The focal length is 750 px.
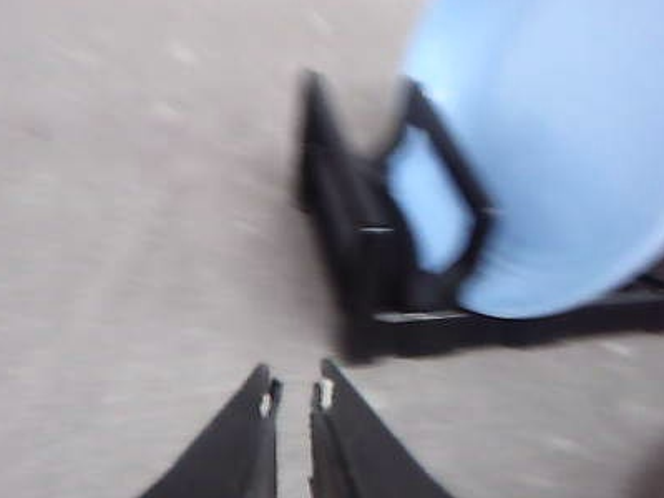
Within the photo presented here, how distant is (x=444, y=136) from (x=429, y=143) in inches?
0.55

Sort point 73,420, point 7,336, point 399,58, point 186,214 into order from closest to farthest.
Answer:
point 73,420 → point 7,336 → point 186,214 → point 399,58

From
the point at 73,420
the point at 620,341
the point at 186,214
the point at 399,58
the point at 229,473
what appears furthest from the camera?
the point at 399,58

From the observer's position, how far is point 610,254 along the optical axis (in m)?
0.293

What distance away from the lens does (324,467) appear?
0.105m

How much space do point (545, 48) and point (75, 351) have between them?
25.9cm

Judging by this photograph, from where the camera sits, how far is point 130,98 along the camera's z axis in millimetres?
479

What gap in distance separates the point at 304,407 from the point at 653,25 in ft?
0.693

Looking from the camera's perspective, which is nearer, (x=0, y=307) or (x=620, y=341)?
(x=0, y=307)

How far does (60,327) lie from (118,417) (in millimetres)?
57

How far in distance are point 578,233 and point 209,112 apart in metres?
0.252

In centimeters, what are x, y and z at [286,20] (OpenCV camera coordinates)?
(-3.6, -18.0, 58.4)

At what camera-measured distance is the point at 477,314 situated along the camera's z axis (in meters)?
0.337

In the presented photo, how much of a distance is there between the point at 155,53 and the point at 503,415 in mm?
349

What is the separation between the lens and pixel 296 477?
11.59 inches

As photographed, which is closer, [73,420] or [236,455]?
[236,455]

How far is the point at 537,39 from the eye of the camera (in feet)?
1.211

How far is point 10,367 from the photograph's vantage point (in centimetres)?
31.7

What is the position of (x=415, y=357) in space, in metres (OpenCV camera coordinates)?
(0.038, 0.049, 0.345)

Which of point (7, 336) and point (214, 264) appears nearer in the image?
point (7, 336)

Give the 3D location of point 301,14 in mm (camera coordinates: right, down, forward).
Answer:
(-24, -188, 593)

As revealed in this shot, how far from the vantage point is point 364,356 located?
33.5 cm

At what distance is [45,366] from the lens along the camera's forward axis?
319 mm
